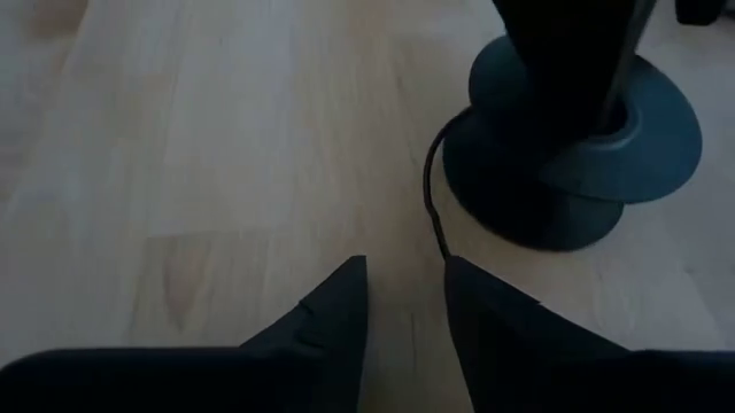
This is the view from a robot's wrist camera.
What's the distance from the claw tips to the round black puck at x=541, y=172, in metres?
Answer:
0.045
